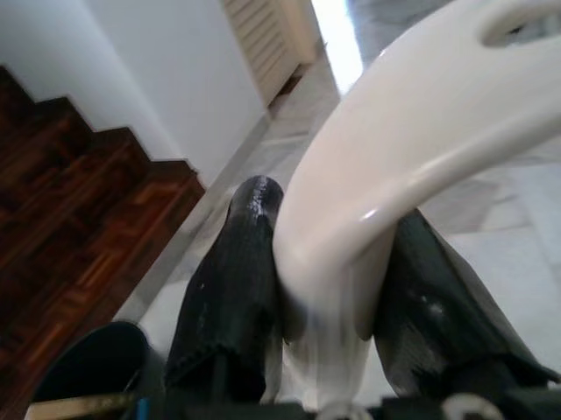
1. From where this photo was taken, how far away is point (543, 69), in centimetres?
Approximately 6.4cm.
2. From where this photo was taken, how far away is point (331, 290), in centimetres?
Approximately 6.0cm.
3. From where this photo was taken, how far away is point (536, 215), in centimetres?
Approximately 86.8cm.
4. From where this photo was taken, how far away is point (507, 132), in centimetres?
Approximately 6.6cm.
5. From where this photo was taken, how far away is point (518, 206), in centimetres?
Approximately 89.9cm.
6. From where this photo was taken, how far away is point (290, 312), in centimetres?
Approximately 6.5cm.
